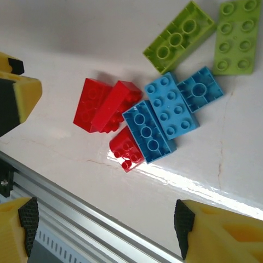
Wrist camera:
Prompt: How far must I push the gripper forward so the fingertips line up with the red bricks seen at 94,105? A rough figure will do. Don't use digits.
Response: seven inches

